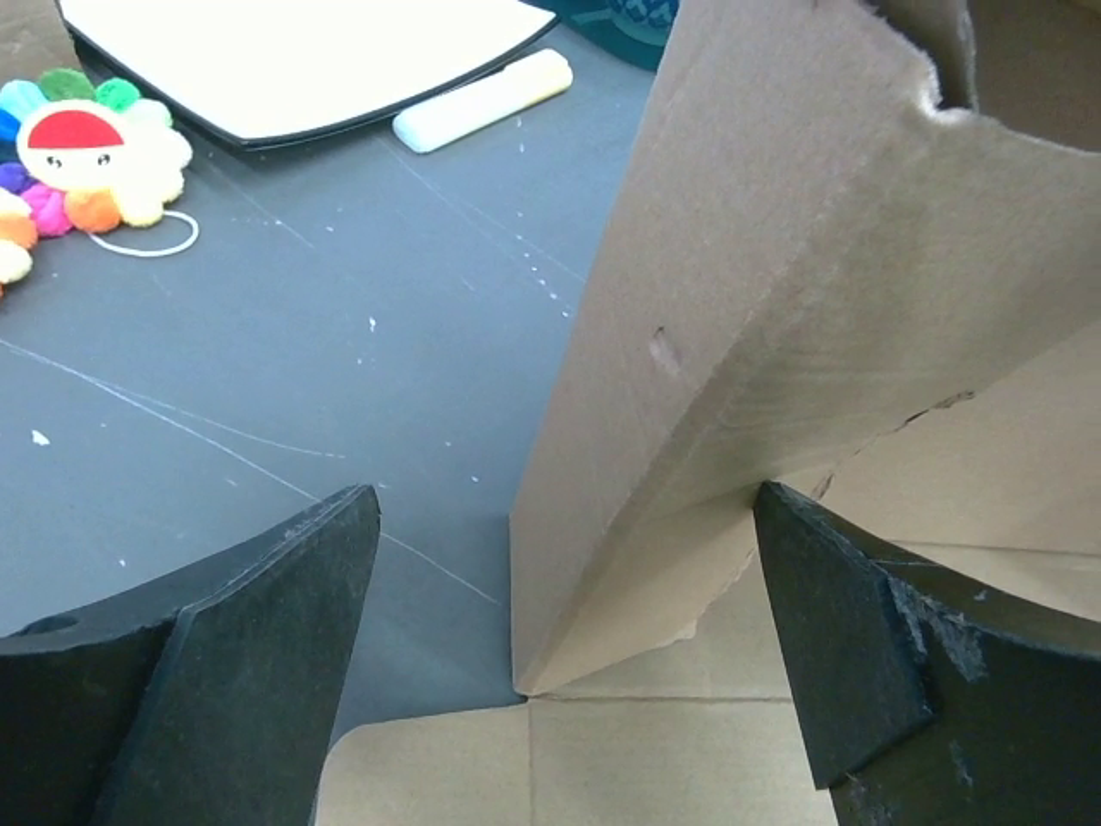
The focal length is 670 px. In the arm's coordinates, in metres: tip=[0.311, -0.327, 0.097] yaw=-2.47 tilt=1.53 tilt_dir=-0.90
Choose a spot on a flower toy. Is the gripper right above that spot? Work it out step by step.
Flower toy: at (100, 154)
Going straight down, the gripper lands at: (560, 506)
Gap right in the picture ≈ -0.172 m
Gap up in the picture ≈ 0.155 m
Picture right, in the arm's axes = (cos(yaw), sin(yaw)) = (cos(-2.47), sin(-2.47)) = (-0.783, -0.622)
Picture up, in the arm's axes = (-sin(yaw), cos(yaw)) = (0.622, -0.783)
Move = gap right * picture right + gap up * picture up = -0.172 * (-0.783, -0.622) + 0.155 * (0.622, -0.783) = (0.231, -0.014) m
Target = tip + move = (0.311, -0.327) + (0.231, -0.014) = (0.542, -0.341) m
Length of the move = sqrt(0.231^2 + (-0.014)^2) = 0.231 m
Lined up (within 0.02 m)? 0.231 >= 0.02, so no
